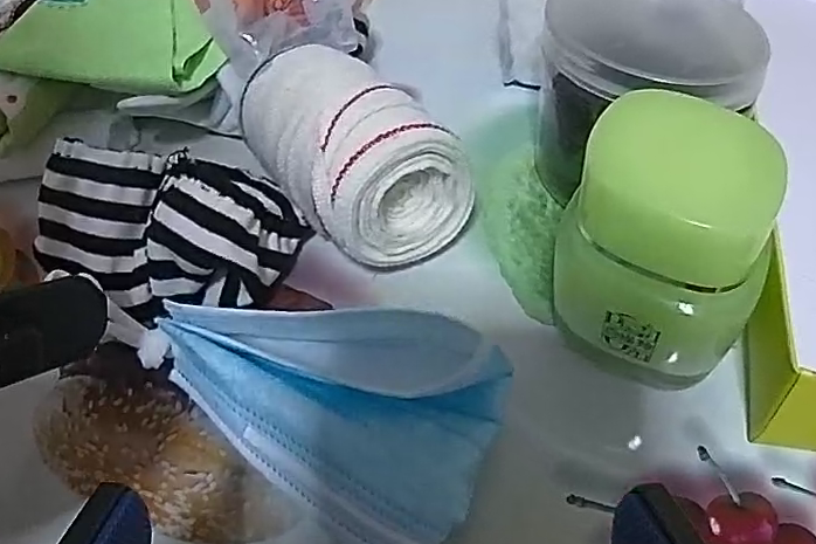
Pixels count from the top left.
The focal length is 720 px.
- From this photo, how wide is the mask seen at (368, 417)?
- 5 centimetres
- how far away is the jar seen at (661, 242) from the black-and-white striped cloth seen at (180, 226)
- 12 centimetres
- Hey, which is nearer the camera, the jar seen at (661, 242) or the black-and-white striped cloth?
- the jar
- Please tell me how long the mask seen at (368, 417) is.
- 7 centimetres
